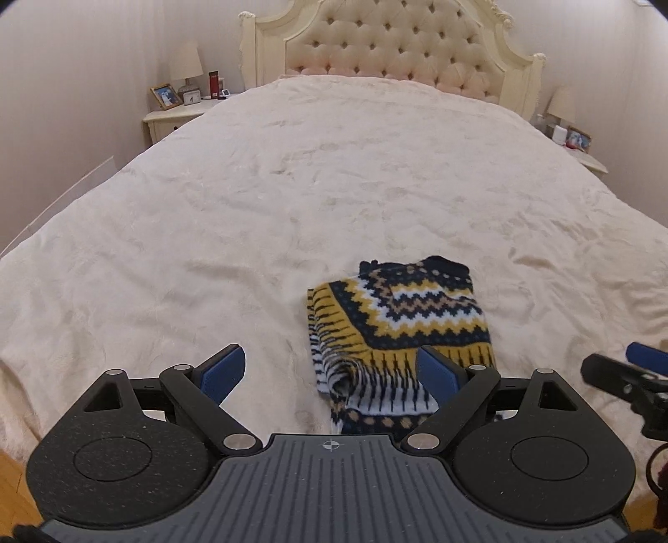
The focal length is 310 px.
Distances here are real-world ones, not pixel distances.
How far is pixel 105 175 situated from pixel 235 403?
1.58 m

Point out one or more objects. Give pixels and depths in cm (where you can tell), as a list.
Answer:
- tufted cream headboard (392, 50): 134.4 cm
- cream bedspread (250, 233): 41.9 cm
- folded knit sweater (397, 329)

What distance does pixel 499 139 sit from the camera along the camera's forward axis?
0.91 metres

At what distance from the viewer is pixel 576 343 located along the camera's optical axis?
0.31 metres

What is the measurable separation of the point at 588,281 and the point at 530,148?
772mm

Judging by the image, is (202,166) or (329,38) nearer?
(202,166)

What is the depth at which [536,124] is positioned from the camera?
1.47 metres

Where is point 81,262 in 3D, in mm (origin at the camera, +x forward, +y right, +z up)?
(336, -358, 26)

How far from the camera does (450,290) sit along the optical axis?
360 mm

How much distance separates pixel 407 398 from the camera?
261mm

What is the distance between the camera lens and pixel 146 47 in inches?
45.75

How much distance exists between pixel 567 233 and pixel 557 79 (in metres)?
1.63

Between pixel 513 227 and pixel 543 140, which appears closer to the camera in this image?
pixel 513 227

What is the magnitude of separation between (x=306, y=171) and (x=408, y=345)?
0.43 m

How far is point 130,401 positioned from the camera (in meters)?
0.07

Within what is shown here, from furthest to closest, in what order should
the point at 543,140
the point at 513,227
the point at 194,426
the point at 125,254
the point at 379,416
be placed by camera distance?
1. the point at 543,140
2. the point at 513,227
3. the point at 125,254
4. the point at 379,416
5. the point at 194,426

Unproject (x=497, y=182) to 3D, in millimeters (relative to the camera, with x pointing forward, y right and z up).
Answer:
(652, 405, 239)

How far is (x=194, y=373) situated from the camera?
0.10 metres
